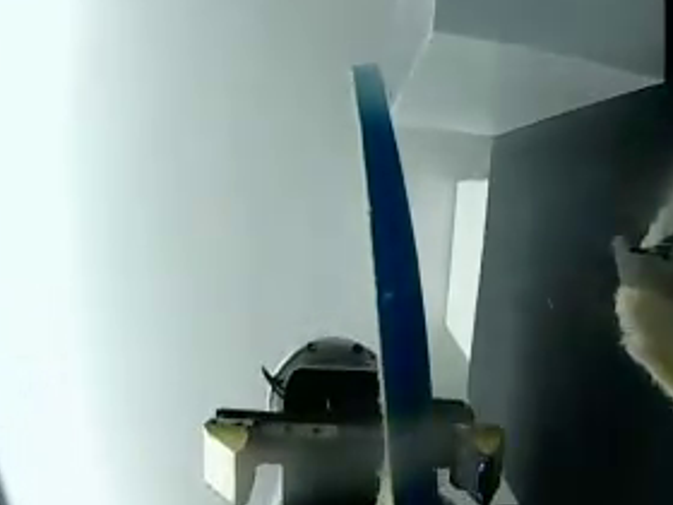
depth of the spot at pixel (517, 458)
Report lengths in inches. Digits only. 17.8
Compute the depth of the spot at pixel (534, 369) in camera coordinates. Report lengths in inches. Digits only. 16.9
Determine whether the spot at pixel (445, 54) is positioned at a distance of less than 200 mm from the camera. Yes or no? no
